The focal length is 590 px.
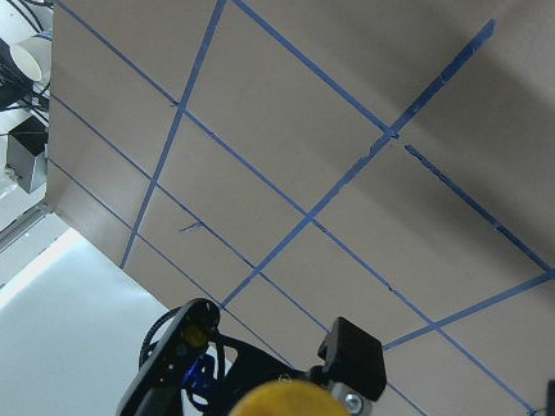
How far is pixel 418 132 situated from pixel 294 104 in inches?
6.30

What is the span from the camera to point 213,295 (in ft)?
4.102

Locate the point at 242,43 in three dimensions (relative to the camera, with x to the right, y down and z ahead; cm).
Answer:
(-4.1, -19.2, 68.5)

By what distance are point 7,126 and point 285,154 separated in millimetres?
900

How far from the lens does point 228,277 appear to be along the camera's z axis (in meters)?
1.149

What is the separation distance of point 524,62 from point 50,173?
3.559 ft

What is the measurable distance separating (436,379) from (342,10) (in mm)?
630

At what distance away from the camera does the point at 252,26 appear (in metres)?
0.657

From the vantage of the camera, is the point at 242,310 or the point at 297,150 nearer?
the point at 297,150

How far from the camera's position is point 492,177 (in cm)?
60.0

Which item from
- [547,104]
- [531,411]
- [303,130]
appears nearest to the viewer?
[547,104]

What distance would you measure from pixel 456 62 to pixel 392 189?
0.207 m

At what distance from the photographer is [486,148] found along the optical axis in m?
0.578

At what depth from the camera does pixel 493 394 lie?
0.880 metres

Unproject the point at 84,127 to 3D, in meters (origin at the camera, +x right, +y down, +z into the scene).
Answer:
(-0.341, -0.143, 1.074)

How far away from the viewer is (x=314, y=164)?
76.1cm

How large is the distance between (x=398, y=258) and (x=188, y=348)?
0.486 meters

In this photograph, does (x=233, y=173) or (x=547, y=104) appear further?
(x=233, y=173)

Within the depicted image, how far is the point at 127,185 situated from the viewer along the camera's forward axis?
1.129m

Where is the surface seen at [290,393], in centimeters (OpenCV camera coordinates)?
(0.4, 5.2, 17.0)

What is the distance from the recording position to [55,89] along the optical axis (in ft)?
3.401

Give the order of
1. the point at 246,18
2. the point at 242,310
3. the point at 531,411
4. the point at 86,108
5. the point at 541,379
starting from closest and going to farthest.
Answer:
1. the point at 246,18
2. the point at 541,379
3. the point at 531,411
4. the point at 86,108
5. the point at 242,310

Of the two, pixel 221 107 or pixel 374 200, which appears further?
pixel 221 107
